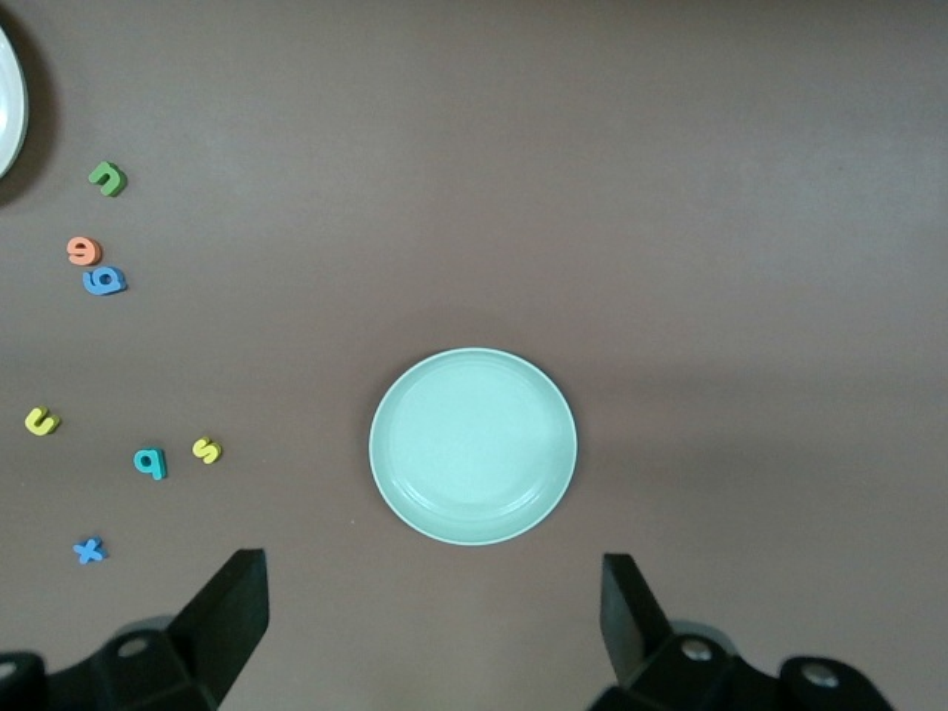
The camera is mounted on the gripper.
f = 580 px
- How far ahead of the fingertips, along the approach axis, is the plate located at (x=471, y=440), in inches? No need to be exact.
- 16 in
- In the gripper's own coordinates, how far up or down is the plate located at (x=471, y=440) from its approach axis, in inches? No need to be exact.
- down by 3 in
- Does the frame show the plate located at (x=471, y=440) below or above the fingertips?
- above
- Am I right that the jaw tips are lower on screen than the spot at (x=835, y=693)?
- no
